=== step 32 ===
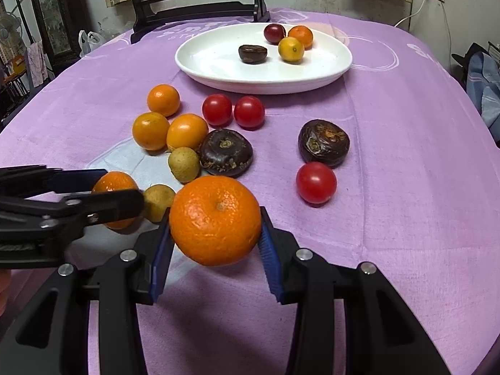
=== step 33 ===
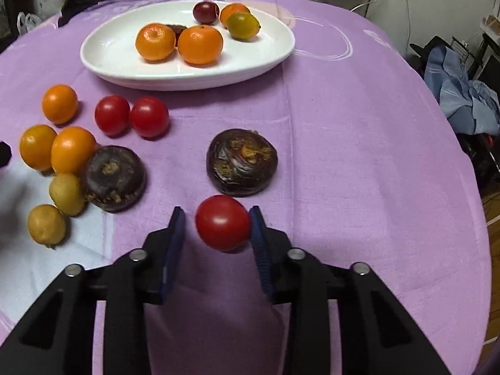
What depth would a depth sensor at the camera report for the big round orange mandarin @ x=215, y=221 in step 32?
9 cm
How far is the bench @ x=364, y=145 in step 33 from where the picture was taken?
16 cm
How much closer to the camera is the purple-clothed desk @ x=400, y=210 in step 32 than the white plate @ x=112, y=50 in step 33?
12 cm
